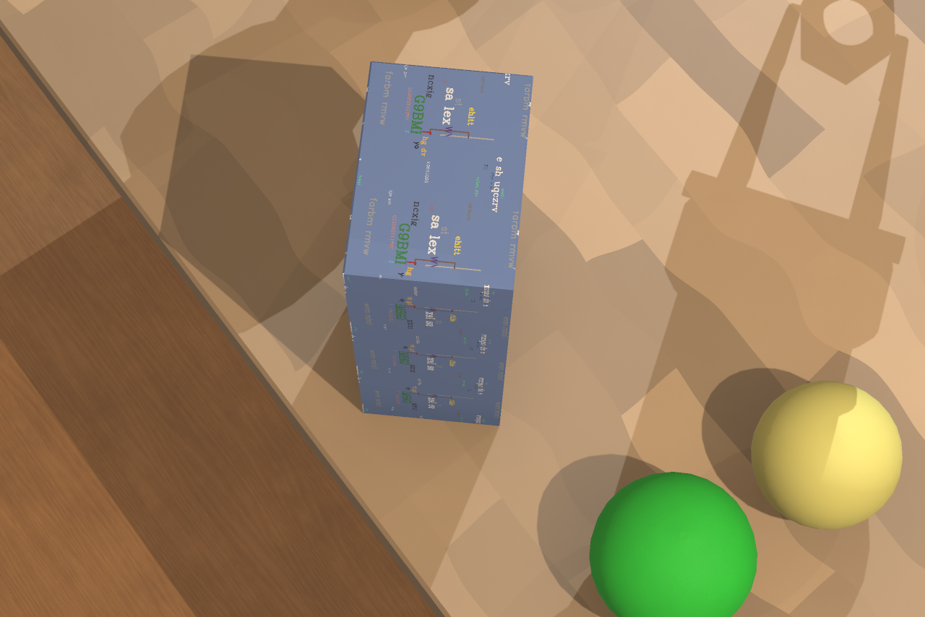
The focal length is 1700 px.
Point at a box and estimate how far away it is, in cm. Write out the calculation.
Pixel: (436, 239)
Edges: (347, 234), (516, 251)
Size in pixels = sqrt((516 - 347)^2 + (251 - 234)^2) = 170 px
Actual size ≈ 6.4 cm
Distance = focal length * actual size / size in pixels = 1700 * 6.4 / 170 = 64.0 cm
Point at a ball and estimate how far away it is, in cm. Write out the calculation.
Pixel: (827, 455)
Edges: (751, 455), (902, 455)
Size in pixels = 902 - 751 = 151 px
Actual size ≈ 6.5 cm
Distance = focal length * actual size / size in pixels = 1700 * 6.5 / 151 = 73.2 cm
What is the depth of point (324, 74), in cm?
87.0
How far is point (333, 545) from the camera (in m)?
1.413
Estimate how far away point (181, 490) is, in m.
1.428
